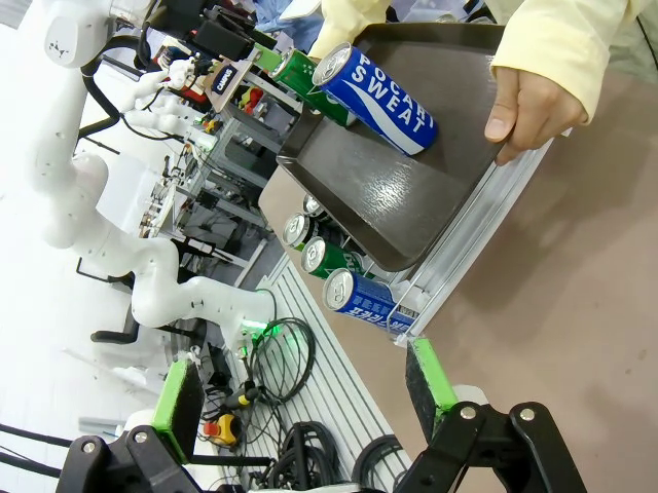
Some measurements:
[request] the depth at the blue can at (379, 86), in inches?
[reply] Roughly 12.7 inches.
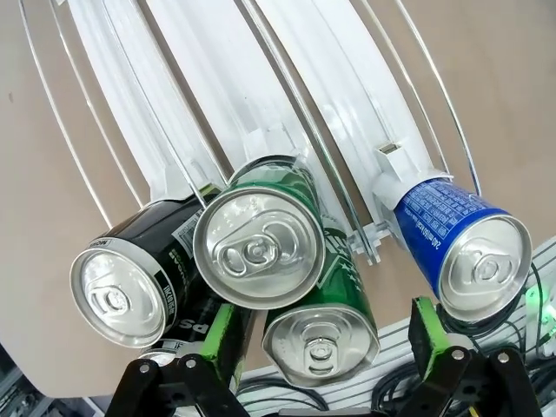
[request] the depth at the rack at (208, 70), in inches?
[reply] Roughly 8.9 inches.
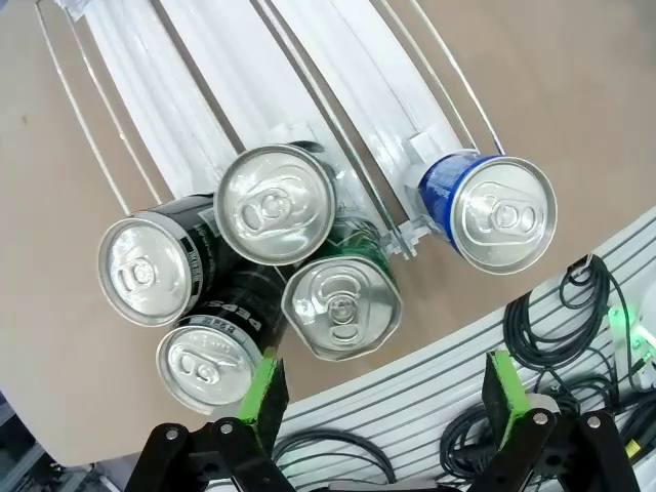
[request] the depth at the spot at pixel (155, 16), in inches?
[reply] Roughly 10.0 inches.
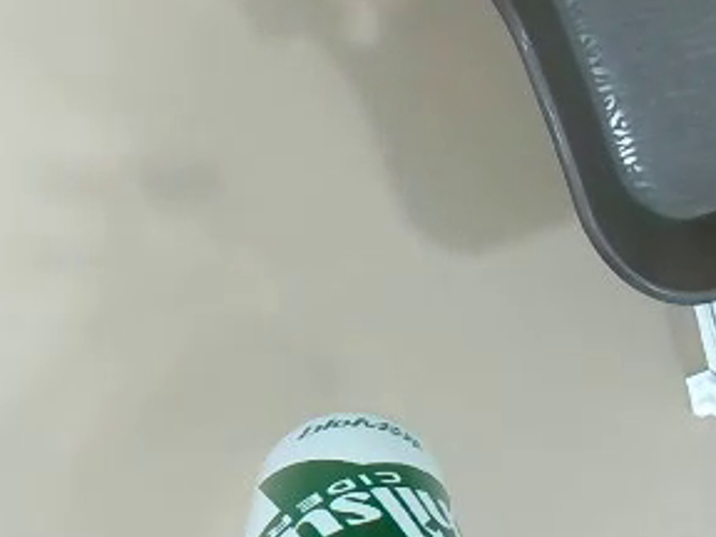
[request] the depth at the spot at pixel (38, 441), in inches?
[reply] Roughly 16.6 inches.
